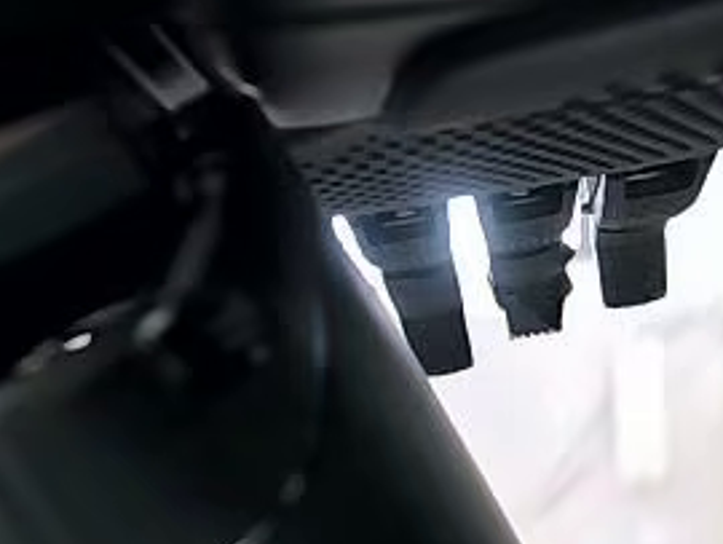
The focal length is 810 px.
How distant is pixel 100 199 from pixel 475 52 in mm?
30

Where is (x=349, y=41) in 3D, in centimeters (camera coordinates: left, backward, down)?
(0.1, -6.1, -1.7)

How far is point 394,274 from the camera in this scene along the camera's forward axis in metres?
0.172

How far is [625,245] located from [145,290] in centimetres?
11.2

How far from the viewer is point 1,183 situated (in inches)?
2.23

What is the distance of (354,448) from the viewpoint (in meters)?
0.066

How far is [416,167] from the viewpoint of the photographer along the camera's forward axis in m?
0.102

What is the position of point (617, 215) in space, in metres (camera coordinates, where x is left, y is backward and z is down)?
(-0.047, -0.143, -0.010)

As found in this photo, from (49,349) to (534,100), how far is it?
0.043m

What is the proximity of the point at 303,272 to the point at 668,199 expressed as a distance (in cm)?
9.5

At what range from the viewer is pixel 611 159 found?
105 millimetres

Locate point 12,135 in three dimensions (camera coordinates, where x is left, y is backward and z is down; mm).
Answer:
(23, -56, -9)

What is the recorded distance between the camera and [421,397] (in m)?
0.074

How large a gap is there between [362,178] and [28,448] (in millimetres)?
57

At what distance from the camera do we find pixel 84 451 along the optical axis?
0.057 meters

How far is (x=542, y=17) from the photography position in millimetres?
60

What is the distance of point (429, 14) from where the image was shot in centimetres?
5.9

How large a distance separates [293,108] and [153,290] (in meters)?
0.019
